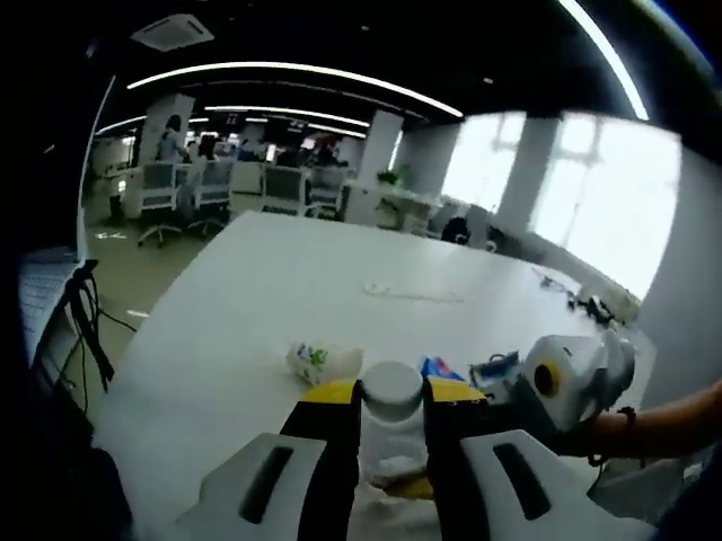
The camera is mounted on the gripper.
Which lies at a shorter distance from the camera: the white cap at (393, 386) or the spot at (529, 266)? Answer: white cap at (393, 386)
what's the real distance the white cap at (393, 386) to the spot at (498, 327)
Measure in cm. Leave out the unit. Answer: 53.8
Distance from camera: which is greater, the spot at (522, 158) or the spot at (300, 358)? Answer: spot at (522, 158)
